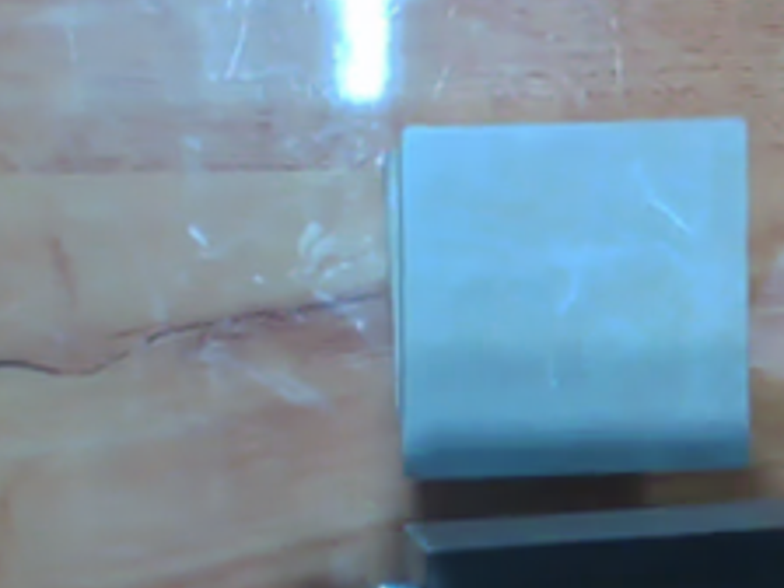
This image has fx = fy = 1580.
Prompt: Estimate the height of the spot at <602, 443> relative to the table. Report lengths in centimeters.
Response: 17.7 cm.

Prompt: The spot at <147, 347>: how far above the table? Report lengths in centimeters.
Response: 0.0 cm.

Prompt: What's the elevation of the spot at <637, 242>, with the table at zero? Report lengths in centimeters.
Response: 17.8 cm.

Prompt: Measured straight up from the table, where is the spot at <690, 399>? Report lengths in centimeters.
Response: 17.8 cm.

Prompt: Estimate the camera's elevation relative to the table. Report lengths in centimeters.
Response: 43.8 cm.

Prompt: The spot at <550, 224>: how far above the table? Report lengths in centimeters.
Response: 17.8 cm.

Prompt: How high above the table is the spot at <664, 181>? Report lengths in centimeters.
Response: 17.9 cm.

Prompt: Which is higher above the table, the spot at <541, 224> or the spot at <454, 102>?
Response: The spot at <541, 224>.

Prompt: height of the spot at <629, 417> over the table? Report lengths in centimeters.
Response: 17.7 cm.

